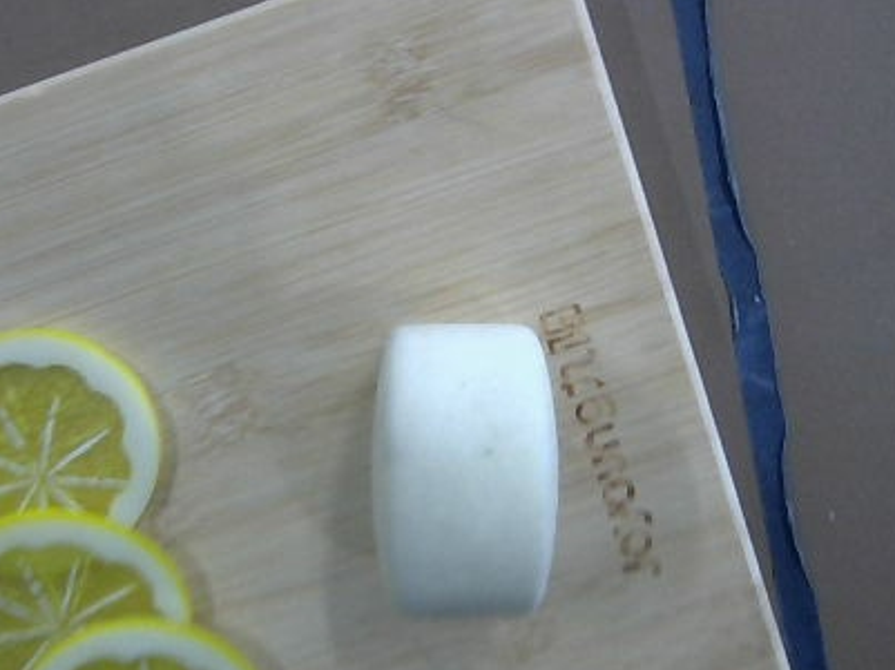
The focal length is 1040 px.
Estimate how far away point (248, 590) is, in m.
0.25
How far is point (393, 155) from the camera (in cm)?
23.3
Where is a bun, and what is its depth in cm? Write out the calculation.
Position in the image: (469, 467)
Edge pixels: (465, 324), (465, 617)
Size in pixels = 617 - 324 = 293 px
Actual size ~ 6.0 cm
Distance from the camera = focal length * actual size / size in pixels = 1040 * 6.0 / 293 = 21.3 cm
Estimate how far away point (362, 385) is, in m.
0.24
